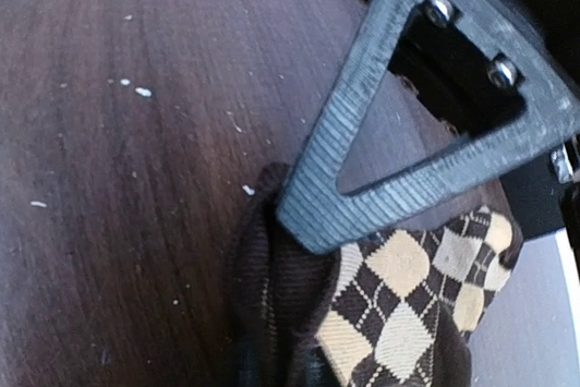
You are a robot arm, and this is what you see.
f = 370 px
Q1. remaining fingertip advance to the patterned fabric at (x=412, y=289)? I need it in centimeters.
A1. around 6.0 centimeters

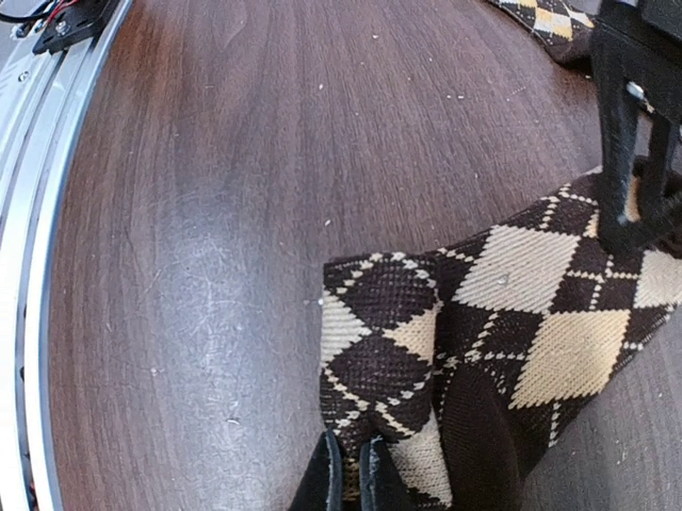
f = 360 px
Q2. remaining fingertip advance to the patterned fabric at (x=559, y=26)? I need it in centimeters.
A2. around 14.7 centimeters

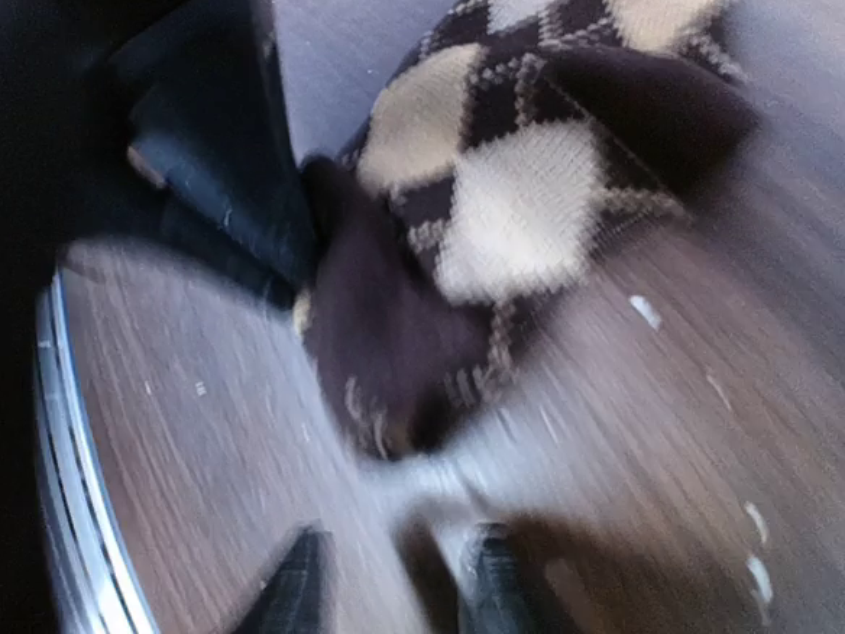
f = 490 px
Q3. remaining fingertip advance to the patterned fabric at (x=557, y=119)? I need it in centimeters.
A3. around 5.0 centimeters

